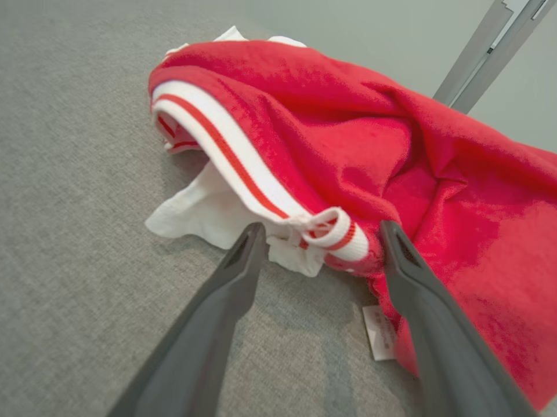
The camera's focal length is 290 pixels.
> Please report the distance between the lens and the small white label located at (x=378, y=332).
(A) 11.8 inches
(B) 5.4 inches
B
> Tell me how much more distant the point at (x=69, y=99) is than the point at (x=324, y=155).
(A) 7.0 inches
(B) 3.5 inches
B
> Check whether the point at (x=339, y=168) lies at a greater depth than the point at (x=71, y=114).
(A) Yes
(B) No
B
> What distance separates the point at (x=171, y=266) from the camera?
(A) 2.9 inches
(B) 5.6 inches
B
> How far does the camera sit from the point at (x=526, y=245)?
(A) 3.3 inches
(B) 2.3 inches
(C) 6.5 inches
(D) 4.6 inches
D
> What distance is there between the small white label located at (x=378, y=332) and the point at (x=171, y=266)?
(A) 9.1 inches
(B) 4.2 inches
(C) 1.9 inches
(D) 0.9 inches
B
